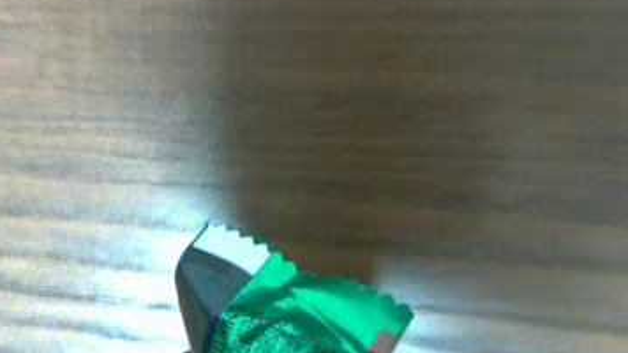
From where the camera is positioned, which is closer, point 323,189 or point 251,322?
point 251,322

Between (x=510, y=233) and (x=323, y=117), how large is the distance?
0.043 metres

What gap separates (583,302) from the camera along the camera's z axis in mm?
117

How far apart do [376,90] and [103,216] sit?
0.208ft

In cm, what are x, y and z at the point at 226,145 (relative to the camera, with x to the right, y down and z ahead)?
(-1.8, -0.6, 11.5)

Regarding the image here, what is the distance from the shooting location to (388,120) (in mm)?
111

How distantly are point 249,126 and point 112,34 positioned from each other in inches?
1.30

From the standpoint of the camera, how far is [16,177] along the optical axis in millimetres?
120

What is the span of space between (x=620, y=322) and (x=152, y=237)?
0.096 meters

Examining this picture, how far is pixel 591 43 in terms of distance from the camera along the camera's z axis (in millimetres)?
105

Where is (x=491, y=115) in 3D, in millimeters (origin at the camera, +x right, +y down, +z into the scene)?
(33, -11, 110)

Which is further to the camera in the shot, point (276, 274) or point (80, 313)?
point (80, 313)

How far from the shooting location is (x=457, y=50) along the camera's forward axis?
107 mm

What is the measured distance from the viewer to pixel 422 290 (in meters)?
0.119

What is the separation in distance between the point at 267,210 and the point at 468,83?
0.046 meters

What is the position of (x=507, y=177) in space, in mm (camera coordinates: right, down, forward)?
(36, 0, 112)

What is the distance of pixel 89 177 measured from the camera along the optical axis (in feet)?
0.391

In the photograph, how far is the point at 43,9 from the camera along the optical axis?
0.365ft

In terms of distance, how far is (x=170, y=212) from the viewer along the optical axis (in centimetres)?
11.9

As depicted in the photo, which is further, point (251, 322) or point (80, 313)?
point (80, 313)

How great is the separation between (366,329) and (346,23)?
6.2 cm
